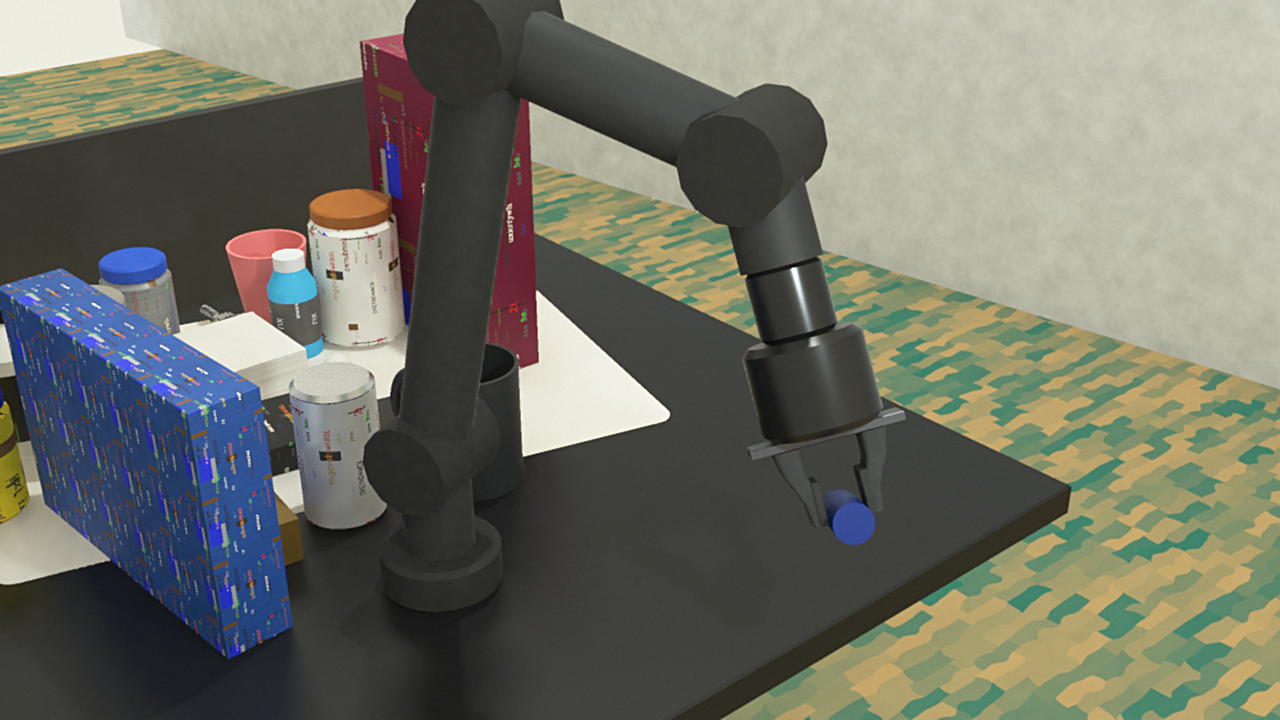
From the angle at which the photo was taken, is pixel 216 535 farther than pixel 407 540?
No

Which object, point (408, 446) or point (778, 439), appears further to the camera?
point (408, 446)

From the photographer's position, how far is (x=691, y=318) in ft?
4.873

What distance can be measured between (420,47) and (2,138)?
4.369 m

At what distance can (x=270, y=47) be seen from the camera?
522.5 centimetres

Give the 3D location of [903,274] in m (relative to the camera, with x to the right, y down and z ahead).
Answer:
(0.680, -0.221, 3.644)

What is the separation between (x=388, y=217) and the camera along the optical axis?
1.387 m

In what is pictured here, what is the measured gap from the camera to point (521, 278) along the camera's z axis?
4.399 ft

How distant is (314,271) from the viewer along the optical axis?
140.2cm

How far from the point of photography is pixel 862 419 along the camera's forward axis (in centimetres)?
84.2

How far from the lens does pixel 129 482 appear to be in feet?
3.306

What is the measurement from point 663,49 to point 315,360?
2.708 m

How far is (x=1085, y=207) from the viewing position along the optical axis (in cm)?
323.7

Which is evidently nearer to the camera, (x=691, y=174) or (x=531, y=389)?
(x=691, y=174)

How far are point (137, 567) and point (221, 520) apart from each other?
0.510ft

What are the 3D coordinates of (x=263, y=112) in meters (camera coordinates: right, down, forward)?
(-0.474, -0.311, 1.776)

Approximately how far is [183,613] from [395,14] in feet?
12.856
